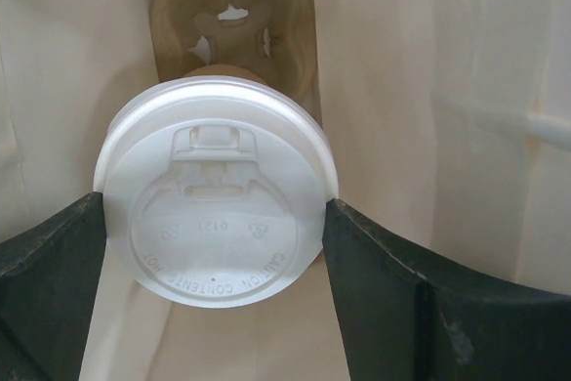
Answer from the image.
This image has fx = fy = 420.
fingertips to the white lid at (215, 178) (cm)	1.7
